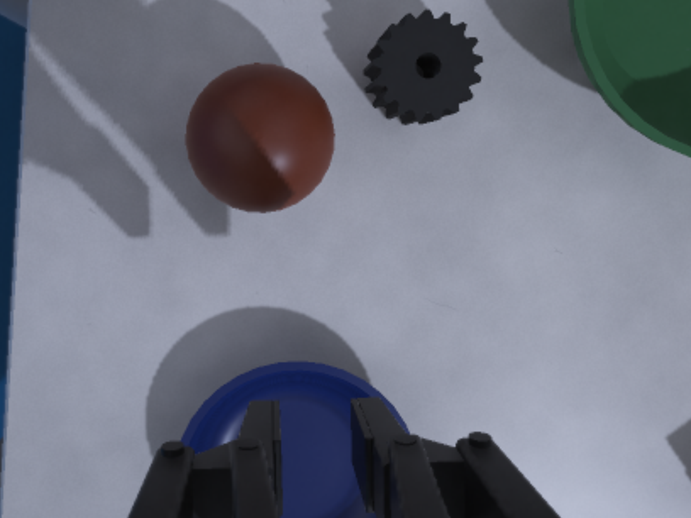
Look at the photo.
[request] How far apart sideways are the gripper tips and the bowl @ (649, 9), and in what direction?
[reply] 4.6 inches to the right
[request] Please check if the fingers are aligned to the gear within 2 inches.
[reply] No
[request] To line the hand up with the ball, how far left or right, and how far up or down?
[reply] 0.6 inches to the left, 3.0 inches up
